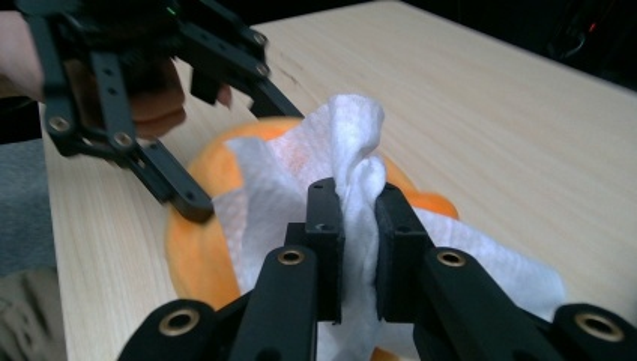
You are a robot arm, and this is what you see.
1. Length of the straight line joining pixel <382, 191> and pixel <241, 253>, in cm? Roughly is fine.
5
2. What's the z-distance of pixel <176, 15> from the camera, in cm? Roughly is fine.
16
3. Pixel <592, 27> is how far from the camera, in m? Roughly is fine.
1.47
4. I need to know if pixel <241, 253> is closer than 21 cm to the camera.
Yes.
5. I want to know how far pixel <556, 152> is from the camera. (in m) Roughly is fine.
0.31
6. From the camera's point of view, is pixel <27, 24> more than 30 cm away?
No.
